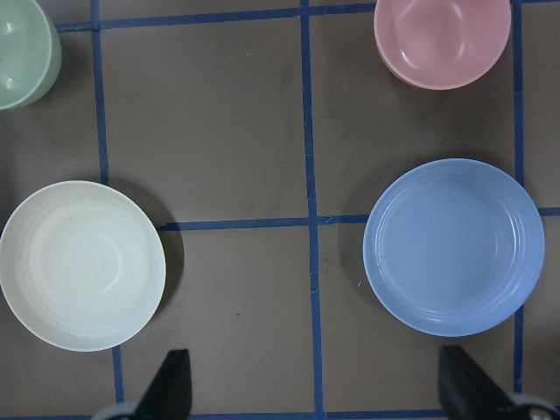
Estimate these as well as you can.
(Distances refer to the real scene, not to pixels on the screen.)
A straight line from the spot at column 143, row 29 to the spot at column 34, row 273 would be 32.1 centimeters long.
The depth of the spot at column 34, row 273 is 49.4 centimeters.
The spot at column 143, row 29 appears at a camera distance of 47.7 centimeters.
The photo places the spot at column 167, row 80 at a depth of 47.9 centimeters.
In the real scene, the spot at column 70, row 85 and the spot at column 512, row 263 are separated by 55.8 centimeters, point to point.
